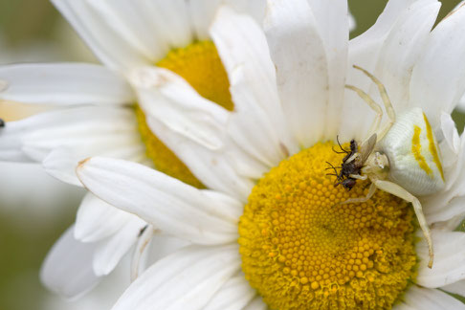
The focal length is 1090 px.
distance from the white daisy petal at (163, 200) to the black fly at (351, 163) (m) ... 0.020
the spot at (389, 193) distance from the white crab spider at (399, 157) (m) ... 0.005
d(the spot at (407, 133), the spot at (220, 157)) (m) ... 0.022
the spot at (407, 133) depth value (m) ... 0.106
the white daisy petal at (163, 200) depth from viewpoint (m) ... 0.112
